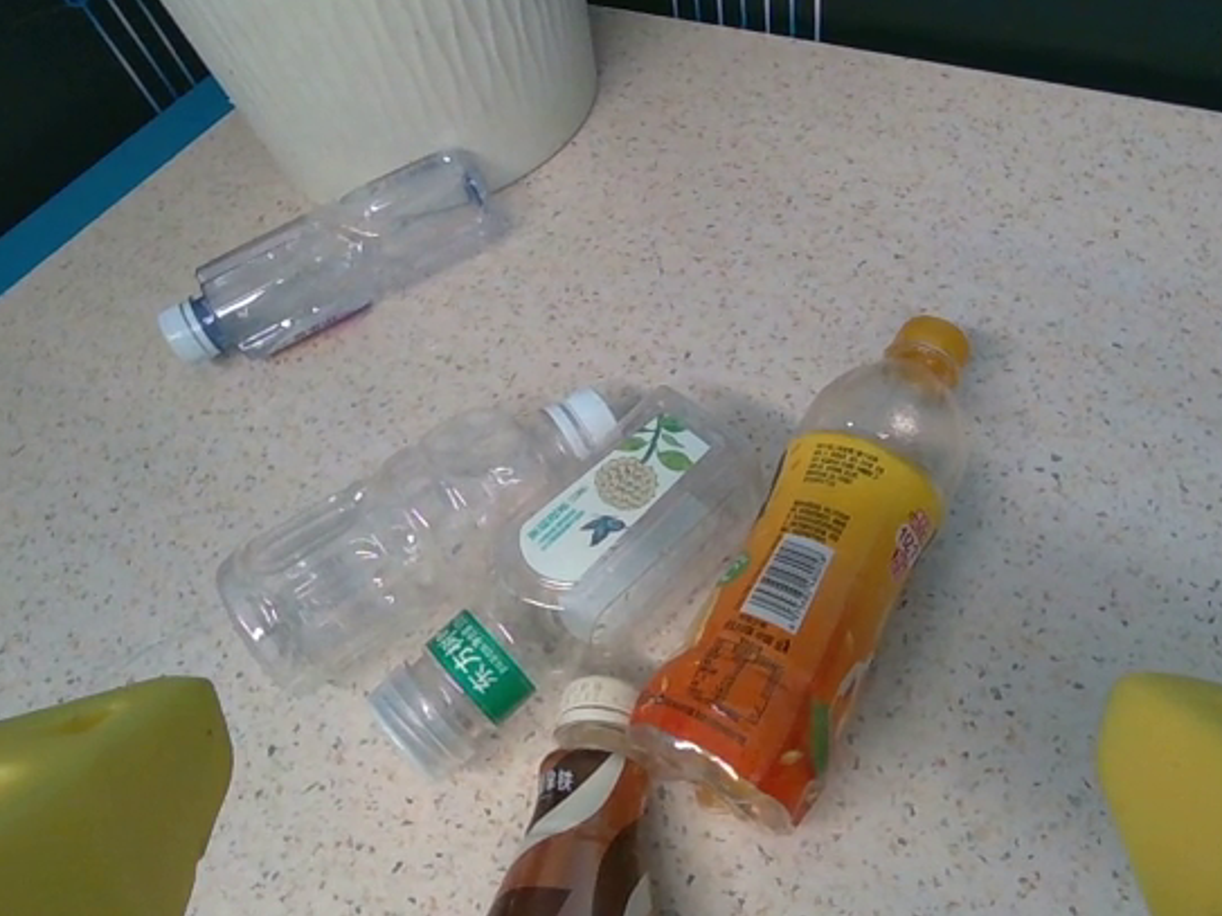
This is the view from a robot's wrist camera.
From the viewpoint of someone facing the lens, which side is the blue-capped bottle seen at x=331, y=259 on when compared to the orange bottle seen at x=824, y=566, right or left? right
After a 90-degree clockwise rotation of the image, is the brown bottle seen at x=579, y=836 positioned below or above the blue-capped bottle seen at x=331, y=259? below
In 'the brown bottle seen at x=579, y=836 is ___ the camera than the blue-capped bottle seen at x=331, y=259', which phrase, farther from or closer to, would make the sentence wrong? farther from
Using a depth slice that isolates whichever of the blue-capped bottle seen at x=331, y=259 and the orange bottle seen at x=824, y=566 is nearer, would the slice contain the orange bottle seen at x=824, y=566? yes
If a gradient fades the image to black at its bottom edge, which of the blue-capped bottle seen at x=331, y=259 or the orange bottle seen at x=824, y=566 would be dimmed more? the orange bottle
